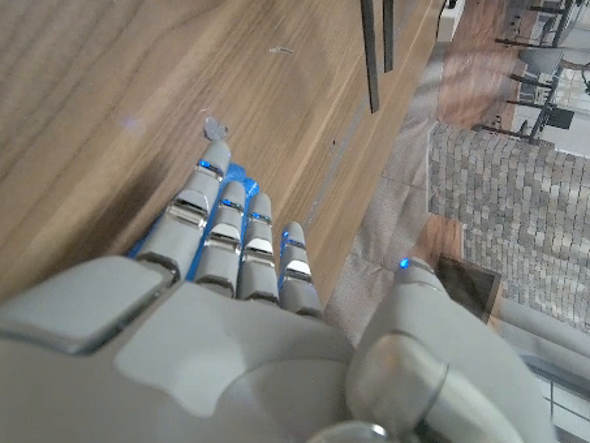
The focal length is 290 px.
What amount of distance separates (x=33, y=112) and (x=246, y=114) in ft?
0.470

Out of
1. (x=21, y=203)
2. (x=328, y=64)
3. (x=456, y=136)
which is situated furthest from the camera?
(x=456, y=136)

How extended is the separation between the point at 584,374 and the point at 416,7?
718 millimetres

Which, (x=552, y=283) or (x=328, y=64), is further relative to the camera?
(x=552, y=283)

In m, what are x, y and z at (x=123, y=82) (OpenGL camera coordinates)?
(-0.092, 0.069, -0.168)

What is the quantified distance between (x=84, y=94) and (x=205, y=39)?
3.35 inches

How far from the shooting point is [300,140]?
342 mm

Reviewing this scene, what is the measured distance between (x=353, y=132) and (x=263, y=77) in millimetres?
254

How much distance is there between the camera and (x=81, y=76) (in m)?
0.152

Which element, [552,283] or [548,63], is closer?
[552,283]

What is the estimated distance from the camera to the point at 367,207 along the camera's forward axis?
71.6cm

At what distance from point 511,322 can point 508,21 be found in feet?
3.060

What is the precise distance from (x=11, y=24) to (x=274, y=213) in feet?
0.766

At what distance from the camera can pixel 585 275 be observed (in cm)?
52.9

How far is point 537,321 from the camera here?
0.506m

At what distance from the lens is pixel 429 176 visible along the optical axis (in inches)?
28.36

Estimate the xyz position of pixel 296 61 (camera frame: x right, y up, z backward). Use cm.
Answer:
(0.3, 14.7, -29.5)

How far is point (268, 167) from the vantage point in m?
0.303

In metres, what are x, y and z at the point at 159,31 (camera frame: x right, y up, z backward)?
(-0.077, 0.101, -0.177)

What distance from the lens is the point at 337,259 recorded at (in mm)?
595

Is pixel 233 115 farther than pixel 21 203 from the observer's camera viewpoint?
Yes

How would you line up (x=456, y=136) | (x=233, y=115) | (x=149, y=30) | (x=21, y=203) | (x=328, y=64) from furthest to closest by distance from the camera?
(x=456, y=136) → (x=328, y=64) → (x=233, y=115) → (x=149, y=30) → (x=21, y=203)

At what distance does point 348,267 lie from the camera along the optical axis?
656mm
